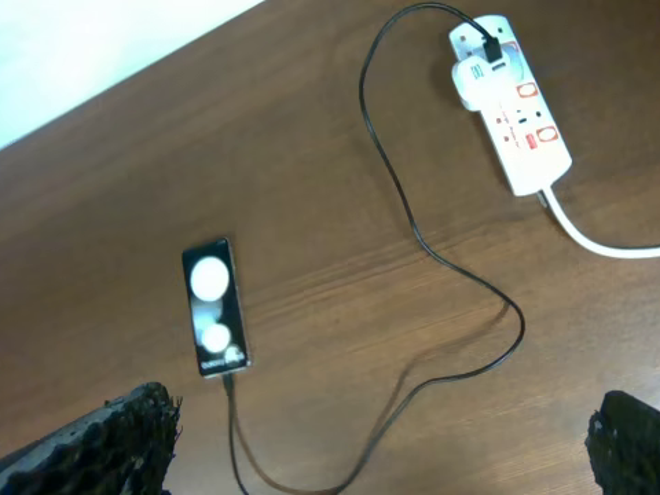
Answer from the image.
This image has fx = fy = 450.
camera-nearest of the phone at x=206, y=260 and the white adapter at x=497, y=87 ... the white adapter
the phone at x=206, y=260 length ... 16.3 cm
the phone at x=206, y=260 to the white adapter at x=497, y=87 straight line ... 40.5 cm
